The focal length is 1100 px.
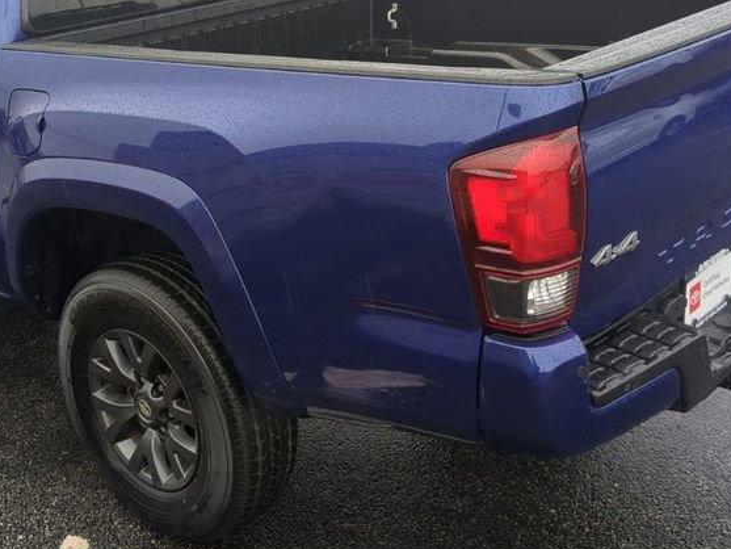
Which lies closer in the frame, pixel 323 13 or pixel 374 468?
pixel 374 468

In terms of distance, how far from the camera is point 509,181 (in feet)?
7.33

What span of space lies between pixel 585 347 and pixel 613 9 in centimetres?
197

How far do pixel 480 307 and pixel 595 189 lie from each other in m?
0.34

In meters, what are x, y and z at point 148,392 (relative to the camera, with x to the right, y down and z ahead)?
(-0.62, 0.34, 3.13)

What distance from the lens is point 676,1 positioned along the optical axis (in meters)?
3.86

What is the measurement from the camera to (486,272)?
233 cm

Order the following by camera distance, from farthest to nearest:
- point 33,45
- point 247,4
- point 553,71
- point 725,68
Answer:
1. point 247,4
2. point 33,45
3. point 725,68
4. point 553,71

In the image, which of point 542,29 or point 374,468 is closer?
point 374,468

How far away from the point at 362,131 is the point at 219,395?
88 centimetres

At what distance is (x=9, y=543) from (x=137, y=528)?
378 mm

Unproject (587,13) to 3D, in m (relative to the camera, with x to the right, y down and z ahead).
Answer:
(0.82, -0.97, 4.18)

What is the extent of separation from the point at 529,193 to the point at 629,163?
12.4 inches

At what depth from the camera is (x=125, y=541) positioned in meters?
3.26

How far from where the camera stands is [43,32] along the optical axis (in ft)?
11.0

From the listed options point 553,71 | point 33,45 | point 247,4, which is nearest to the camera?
point 553,71

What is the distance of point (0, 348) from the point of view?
4.64 metres

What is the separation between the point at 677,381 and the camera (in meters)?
2.66

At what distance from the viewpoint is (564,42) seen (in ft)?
14.1

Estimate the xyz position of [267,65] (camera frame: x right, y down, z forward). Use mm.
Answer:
(-232, -496, 2584)

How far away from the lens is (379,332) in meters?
2.52

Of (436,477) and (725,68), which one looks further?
(436,477)

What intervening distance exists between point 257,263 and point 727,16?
1259 mm
